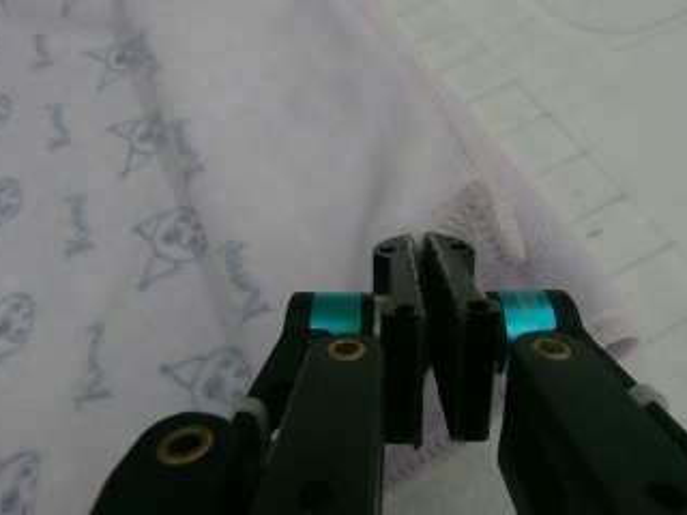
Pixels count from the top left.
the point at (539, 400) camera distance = 6.0 centimeters.
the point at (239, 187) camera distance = 15.8 centimeters.
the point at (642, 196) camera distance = 13.4 centimeters.
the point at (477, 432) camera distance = 8.2 centimeters.
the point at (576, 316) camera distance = 7.8 centimeters.
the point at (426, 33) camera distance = 18.3 centimeters.
